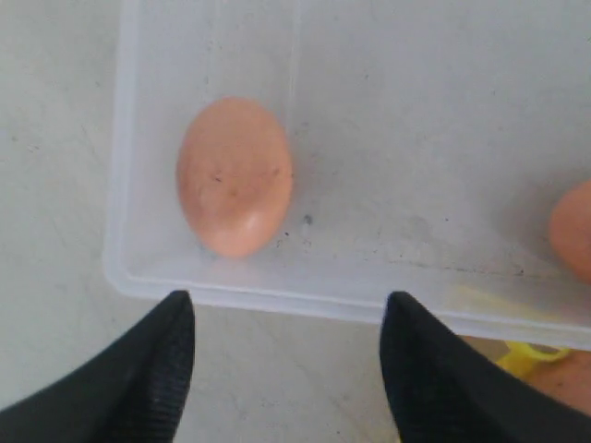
In a straight line, how far is the brown egg at (235, 180) from the fingertips in centimetres?
=> about 5.3cm
